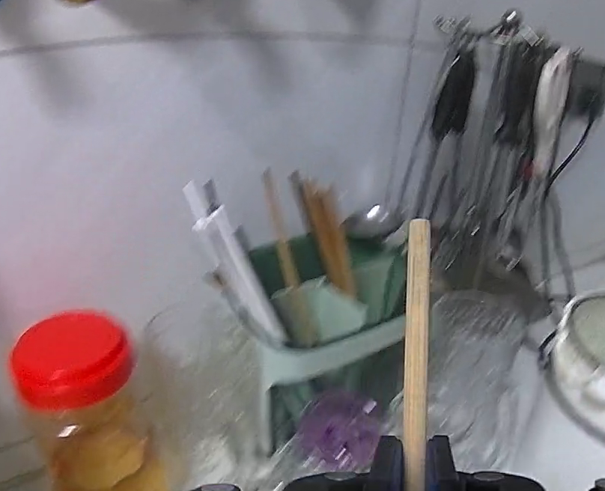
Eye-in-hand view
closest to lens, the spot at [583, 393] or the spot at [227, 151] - the spot at [583, 393]
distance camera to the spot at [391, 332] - 45.4 centimetres
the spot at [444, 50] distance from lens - 52.6 centimetres
